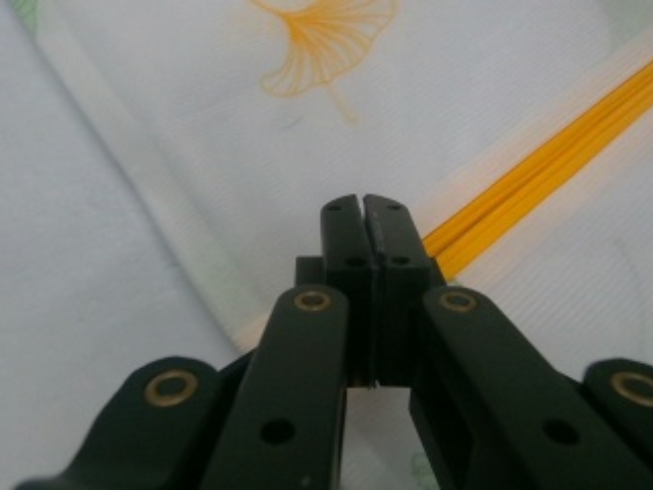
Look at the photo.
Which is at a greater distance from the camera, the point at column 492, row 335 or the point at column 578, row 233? point at column 578, row 233
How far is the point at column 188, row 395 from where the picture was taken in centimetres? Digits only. 5.8
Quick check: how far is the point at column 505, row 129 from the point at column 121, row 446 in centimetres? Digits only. 11.9
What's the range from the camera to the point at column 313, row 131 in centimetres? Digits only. 12.6
